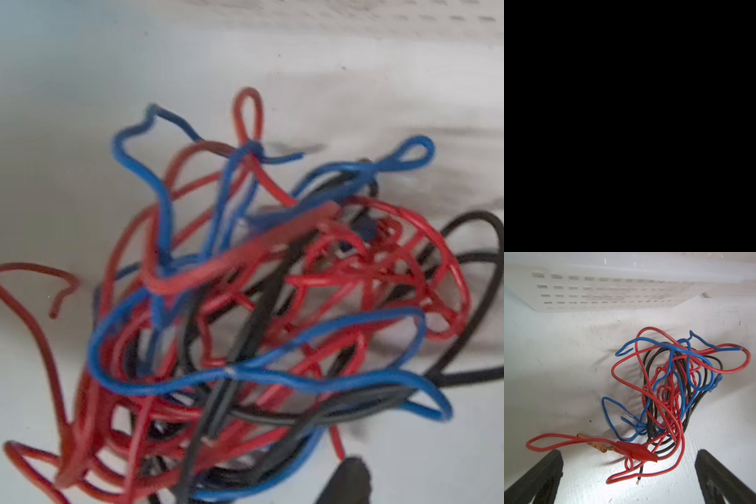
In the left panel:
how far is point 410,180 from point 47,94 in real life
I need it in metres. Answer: approx. 0.231 m
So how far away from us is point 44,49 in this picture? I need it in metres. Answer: approx. 0.372 m
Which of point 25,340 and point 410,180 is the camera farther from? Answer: point 25,340
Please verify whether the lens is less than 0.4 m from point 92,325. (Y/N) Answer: Y
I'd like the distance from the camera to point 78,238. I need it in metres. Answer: approx. 0.303 m
